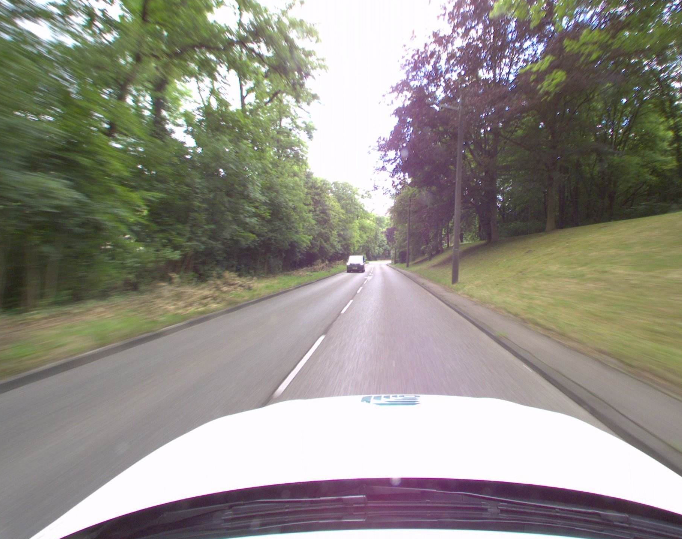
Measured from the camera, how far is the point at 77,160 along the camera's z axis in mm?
9583

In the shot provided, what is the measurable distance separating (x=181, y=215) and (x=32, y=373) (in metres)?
12.1

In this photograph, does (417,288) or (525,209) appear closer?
(417,288)

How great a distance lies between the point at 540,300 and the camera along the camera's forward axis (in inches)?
358

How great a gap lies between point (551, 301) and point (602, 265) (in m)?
3.70

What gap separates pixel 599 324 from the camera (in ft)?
19.4

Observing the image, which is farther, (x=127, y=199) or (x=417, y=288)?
(x=417, y=288)

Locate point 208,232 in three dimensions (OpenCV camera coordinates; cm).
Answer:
(-679, -197, 2008)

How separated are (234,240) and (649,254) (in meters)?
18.5

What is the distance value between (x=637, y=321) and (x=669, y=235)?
836 centimetres

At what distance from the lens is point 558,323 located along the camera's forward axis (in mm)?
6746

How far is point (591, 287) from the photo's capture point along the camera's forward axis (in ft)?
29.1

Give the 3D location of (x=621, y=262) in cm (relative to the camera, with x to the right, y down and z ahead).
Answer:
(873, -22, 1026)

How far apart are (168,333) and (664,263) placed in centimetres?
1186

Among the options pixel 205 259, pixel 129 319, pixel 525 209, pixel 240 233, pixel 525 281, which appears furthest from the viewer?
pixel 525 209

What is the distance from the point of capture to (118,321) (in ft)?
27.7

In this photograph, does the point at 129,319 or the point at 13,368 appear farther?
the point at 129,319

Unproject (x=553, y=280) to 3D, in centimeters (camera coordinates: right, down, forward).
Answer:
(705, 37, 1125)

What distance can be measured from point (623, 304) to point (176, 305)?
431 inches

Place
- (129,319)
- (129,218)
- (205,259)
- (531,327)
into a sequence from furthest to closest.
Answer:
1. (205,259)
2. (129,218)
3. (129,319)
4. (531,327)

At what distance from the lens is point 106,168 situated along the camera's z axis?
981cm

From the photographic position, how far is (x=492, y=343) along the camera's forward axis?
6.18 m

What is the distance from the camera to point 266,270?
2520 centimetres
